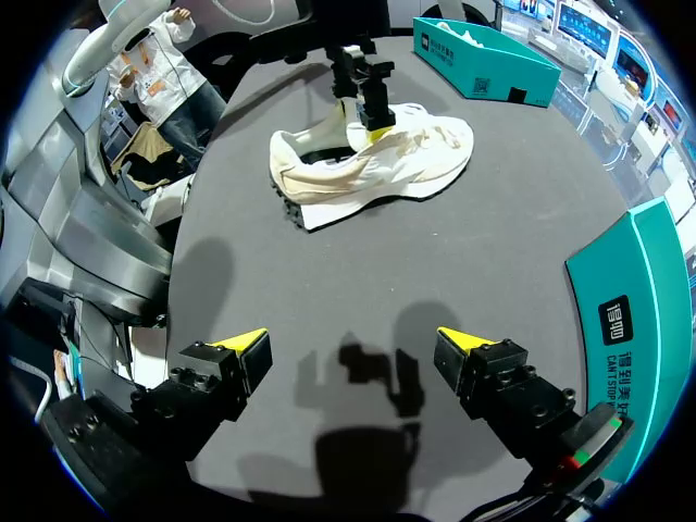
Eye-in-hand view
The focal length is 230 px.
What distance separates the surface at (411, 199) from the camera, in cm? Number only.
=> 29.7
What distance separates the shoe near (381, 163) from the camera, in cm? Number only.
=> 25.0
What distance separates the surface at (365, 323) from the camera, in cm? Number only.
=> 24.1
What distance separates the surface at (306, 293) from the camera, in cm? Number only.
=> 26.4
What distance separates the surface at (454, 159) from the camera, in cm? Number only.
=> 26.5
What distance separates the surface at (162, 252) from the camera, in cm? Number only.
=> 53.7
